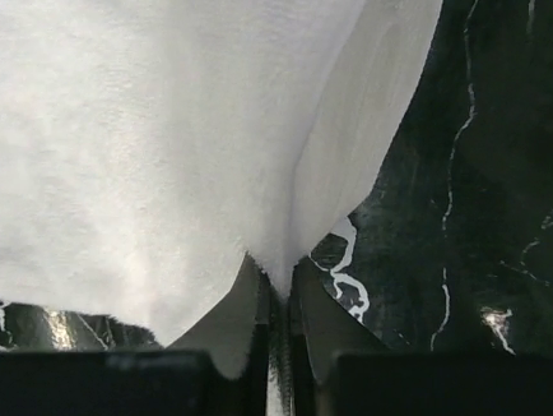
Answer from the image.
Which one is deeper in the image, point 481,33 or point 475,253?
point 475,253
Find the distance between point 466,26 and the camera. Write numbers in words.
nineteen centimetres
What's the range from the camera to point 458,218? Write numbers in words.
twenty-three centimetres
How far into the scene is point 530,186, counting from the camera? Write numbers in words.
twenty-two centimetres
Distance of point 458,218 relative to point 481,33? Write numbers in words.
eight centimetres
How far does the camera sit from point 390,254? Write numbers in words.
twenty-four centimetres
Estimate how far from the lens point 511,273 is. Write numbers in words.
twenty-four centimetres
